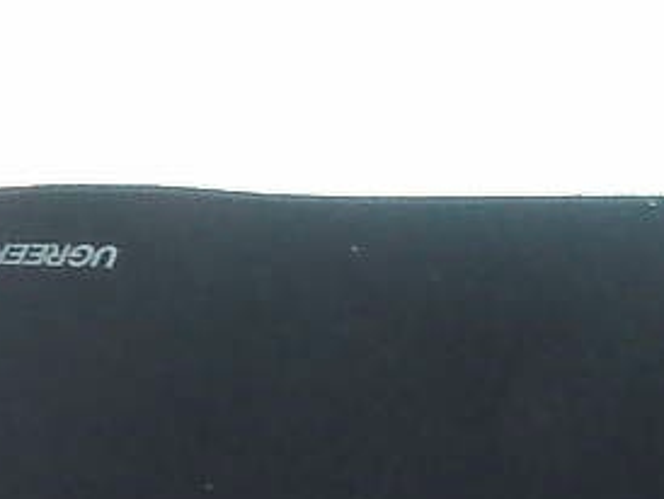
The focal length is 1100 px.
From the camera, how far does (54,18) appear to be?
13.91 inches

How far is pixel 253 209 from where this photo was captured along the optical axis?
0.872ft

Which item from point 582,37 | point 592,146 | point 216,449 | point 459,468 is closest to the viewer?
point 459,468

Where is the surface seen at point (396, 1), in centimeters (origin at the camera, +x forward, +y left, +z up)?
(30.3, -1.8, 6.6)

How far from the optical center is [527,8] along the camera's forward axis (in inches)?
11.16

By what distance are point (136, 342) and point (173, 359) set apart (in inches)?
0.45

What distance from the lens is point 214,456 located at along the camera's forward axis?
0.730 feet

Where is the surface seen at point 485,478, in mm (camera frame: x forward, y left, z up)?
(197, -27, -42)

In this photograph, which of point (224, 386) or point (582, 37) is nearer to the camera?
point (224, 386)

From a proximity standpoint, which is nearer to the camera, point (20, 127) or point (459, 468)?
point (459, 468)

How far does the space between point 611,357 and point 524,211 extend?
1.76 inches

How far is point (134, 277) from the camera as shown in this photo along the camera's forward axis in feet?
0.868

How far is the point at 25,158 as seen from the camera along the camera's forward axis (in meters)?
0.313

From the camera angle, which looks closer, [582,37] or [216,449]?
[216,449]

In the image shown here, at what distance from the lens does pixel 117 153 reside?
30.2 cm

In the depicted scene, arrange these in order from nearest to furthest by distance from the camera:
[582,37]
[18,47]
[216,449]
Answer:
[216,449]
[582,37]
[18,47]

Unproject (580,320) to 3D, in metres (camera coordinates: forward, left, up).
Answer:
(0.212, -0.048, -0.014)

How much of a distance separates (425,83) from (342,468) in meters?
0.109

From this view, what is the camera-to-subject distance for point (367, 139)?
27.2 cm

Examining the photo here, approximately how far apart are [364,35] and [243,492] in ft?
0.444

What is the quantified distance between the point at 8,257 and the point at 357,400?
0.352ft

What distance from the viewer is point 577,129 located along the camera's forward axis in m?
0.250

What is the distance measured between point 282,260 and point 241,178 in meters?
0.035
